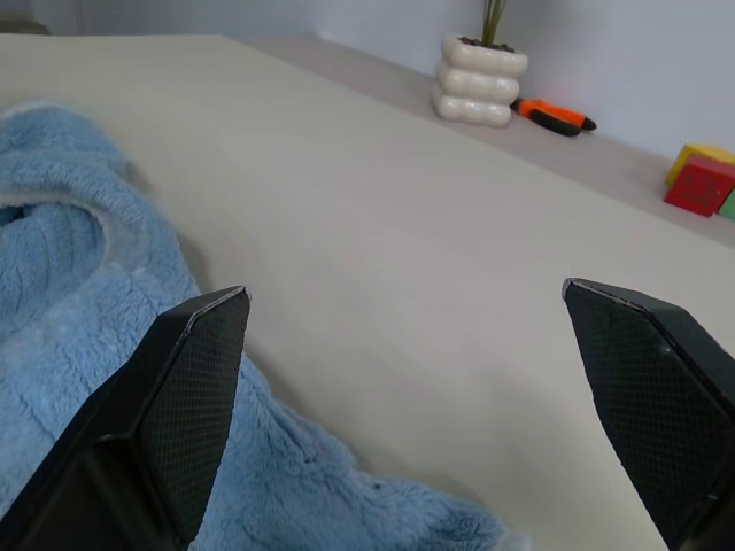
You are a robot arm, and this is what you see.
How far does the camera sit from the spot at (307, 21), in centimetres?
approx. 81.5 cm

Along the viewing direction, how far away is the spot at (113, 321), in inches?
approx. 4.7 in

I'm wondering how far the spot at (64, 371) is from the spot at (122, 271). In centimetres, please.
approx. 3.0 cm

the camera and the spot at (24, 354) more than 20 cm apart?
no

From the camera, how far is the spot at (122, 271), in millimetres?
approx. 127 mm

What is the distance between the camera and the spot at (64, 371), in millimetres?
approx. 110 mm

